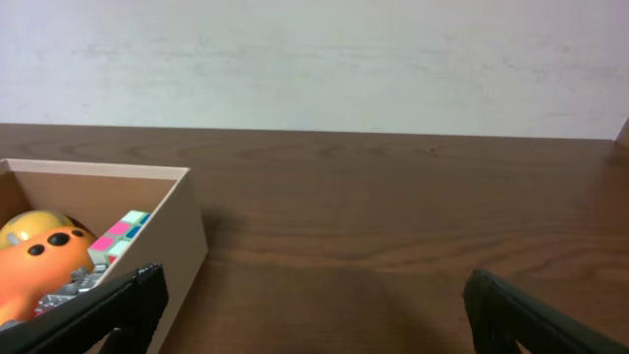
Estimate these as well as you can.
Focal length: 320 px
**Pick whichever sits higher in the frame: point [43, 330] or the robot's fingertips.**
the robot's fingertips

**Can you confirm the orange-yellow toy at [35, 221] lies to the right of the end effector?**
no

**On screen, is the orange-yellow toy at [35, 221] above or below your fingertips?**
above

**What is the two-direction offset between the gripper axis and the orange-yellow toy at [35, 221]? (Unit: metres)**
left: 0.257m, down: 0.089m

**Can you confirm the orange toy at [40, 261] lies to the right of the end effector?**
no

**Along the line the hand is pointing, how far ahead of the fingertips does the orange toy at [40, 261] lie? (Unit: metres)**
about 0.120m

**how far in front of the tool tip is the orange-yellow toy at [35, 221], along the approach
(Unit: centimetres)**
about 17.5cm

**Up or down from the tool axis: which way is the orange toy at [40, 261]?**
down

